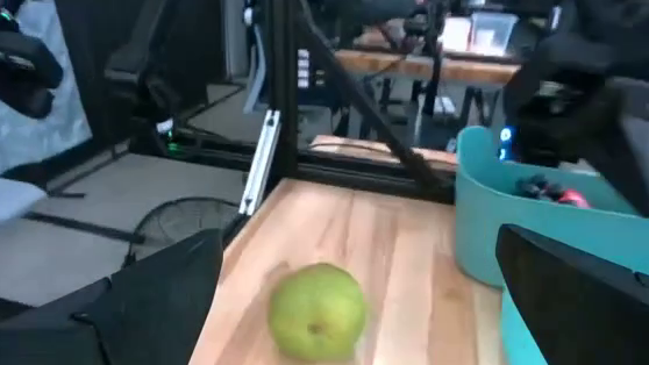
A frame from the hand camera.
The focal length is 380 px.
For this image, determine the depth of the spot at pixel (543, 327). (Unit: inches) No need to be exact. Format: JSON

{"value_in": 3}

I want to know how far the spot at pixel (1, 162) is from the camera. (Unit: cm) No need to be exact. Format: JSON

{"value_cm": 184}

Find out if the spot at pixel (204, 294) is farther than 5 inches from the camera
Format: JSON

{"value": false}

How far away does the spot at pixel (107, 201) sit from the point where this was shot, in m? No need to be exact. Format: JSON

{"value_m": 2.13}

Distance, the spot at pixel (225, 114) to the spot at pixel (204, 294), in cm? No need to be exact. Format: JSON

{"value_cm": 326}

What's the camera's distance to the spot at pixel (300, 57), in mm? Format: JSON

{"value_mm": 512}

